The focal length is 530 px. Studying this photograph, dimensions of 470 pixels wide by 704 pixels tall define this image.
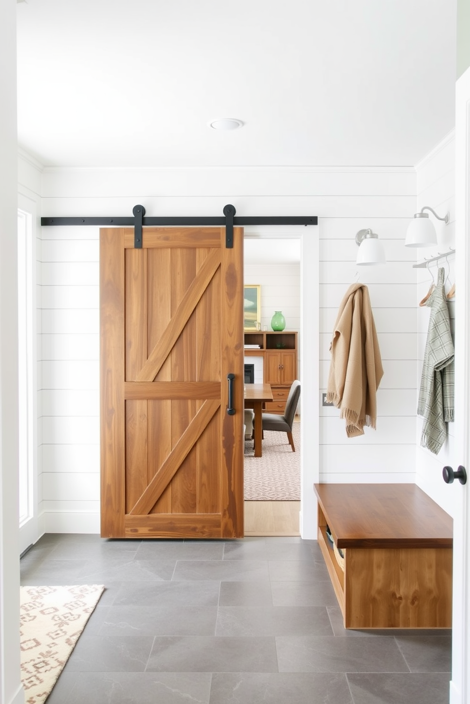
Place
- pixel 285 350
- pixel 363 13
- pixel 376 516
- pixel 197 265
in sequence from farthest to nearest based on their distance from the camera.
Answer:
pixel 285 350 → pixel 197 265 → pixel 376 516 → pixel 363 13

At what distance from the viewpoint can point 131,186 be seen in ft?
11.7

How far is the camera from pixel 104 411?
3.48 metres

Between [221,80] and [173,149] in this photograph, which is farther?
[173,149]

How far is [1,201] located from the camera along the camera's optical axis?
155 cm

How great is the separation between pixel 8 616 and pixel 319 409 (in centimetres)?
233

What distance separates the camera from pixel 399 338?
3.50 m

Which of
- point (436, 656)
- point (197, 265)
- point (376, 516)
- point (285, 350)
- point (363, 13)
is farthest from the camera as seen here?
point (285, 350)

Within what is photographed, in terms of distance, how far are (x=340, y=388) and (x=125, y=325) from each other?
1.46 metres

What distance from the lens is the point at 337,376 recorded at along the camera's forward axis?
10.6 ft

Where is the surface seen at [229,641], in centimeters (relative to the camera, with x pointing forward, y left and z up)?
(235, 3, -130)

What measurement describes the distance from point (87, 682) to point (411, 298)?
2.82m

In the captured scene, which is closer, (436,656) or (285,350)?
(436,656)

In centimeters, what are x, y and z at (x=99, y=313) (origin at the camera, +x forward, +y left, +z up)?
(355, 92, 26)

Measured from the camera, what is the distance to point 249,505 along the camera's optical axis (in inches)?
167

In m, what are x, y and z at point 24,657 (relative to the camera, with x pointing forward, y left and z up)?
(2.24, 0.90, -1.30)

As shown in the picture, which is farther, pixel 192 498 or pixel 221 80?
pixel 192 498

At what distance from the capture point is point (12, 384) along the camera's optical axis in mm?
1626

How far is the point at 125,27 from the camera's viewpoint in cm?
194

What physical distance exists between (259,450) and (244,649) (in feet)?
11.7

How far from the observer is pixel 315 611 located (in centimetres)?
263

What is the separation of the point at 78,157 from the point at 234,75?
1.48m

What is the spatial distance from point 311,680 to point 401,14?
8.35 ft
